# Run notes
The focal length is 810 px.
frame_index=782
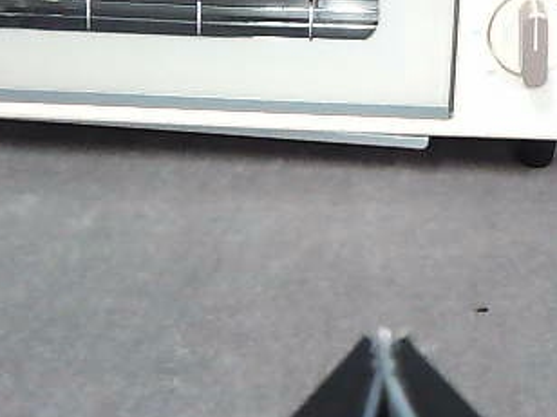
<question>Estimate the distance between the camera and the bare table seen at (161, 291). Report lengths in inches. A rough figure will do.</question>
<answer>13 inches</answer>
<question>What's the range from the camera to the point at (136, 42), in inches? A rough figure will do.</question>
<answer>15 inches</answer>
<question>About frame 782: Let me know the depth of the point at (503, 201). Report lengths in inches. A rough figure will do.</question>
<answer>14 inches</answer>
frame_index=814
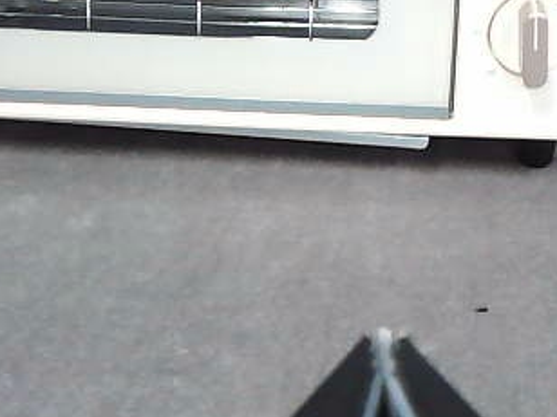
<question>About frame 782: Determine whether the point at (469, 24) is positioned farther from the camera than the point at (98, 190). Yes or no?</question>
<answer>No</answer>
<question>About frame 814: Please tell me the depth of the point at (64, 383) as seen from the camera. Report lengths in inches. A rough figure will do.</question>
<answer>11 inches</answer>
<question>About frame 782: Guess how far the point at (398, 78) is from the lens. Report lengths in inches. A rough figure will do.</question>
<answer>14 inches</answer>
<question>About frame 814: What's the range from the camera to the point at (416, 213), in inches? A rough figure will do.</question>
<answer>14 inches</answer>
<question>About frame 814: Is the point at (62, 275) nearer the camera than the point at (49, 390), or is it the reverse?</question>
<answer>The point at (49, 390)</answer>
